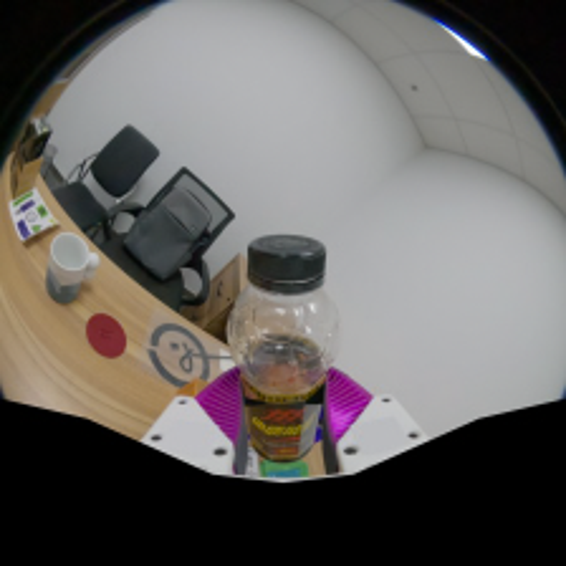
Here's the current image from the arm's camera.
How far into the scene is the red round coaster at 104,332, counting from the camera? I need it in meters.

0.29 meters

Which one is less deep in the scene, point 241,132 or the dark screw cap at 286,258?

the dark screw cap at 286,258

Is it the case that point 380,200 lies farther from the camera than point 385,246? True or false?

true

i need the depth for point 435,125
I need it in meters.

1.05 meters

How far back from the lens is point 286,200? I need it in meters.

1.52 meters

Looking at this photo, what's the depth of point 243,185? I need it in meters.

1.40 meters

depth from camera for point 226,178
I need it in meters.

1.35 meters

